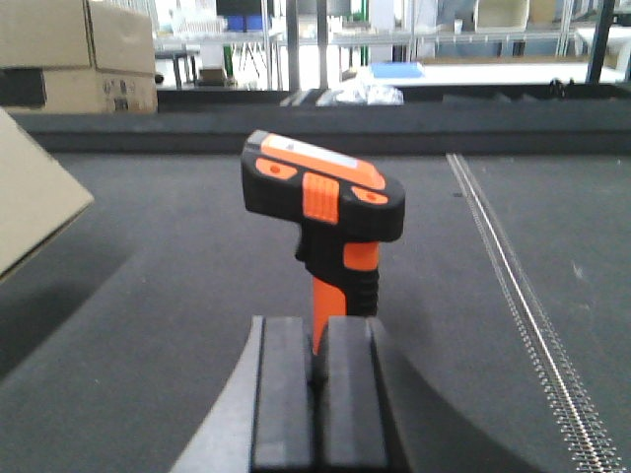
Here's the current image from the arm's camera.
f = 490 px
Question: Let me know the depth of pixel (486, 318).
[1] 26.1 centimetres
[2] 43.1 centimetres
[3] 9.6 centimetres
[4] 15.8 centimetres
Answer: [2] 43.1 centimetres

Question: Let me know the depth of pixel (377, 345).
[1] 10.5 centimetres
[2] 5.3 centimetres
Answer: [1] 10.5 centimetres

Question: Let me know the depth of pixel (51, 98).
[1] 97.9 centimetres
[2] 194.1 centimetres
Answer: [1] 97.9 centimetres

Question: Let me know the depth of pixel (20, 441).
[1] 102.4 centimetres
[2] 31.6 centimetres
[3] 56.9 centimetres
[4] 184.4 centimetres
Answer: [2] 31.6 centimetres

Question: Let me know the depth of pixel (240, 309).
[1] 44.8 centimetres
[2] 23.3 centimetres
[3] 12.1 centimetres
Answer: [1] 44.8 centimetres

